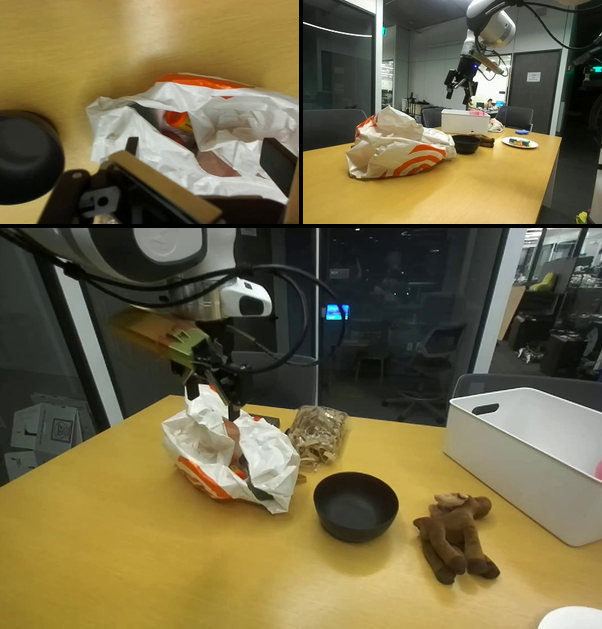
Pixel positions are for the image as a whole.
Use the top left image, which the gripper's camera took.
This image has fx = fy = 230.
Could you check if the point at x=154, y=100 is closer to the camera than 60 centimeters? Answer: yes
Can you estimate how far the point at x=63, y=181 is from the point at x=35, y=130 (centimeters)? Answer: about 34.9 centimeters
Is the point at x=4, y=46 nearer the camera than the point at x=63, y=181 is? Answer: no
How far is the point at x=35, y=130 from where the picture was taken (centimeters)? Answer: about 40.7 centimeters
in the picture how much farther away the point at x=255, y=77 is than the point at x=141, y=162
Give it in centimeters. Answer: about 34.9 centimeters
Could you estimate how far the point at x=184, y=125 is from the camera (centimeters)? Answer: about 41.2 centimeters
